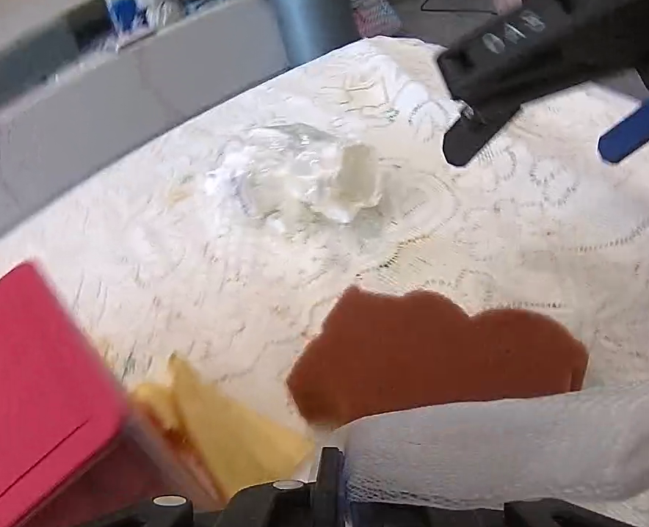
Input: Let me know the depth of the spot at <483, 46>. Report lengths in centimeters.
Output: Approximately 17.6 centimeters
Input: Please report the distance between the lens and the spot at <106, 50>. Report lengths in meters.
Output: Approximately 1.553 meters
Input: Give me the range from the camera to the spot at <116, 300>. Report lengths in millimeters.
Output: Approximately 327 millimeters
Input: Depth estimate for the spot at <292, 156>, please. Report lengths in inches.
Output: Approximately 13.3 inches
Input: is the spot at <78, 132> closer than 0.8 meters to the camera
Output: Nope
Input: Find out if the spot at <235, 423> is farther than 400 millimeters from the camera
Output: Nope
